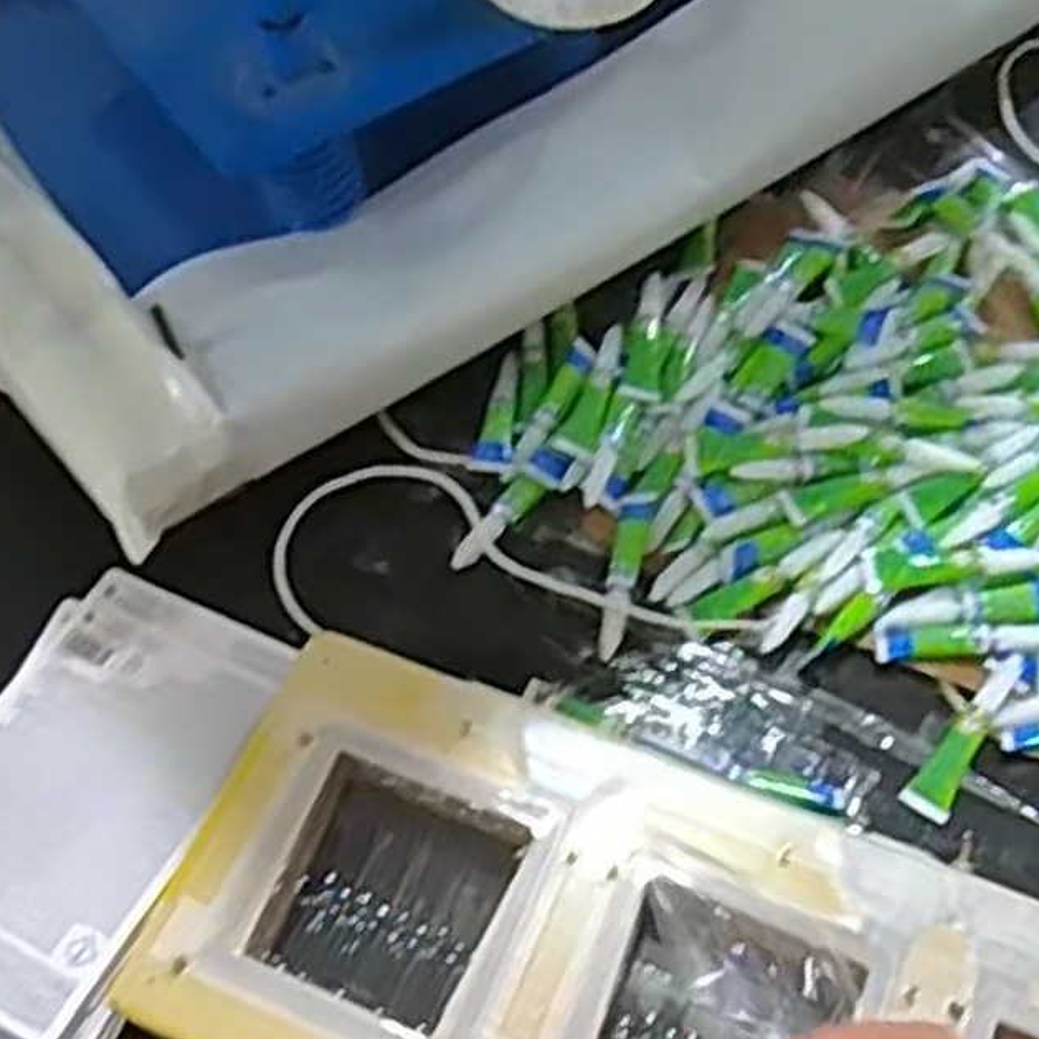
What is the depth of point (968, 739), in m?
0.554
